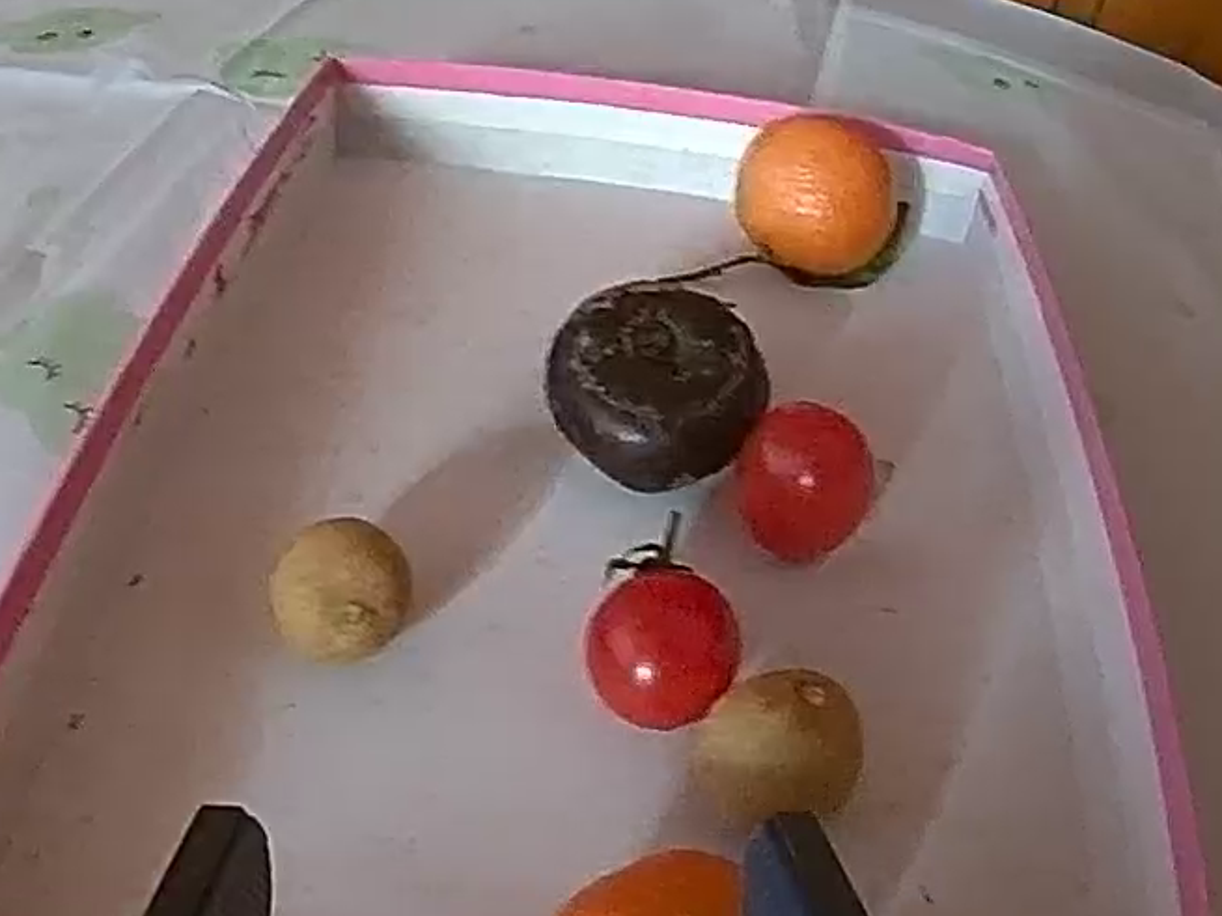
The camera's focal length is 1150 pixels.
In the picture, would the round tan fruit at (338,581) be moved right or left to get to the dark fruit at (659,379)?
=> right
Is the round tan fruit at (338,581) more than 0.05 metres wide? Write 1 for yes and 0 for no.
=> 0
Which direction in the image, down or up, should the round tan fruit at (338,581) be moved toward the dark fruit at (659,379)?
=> up
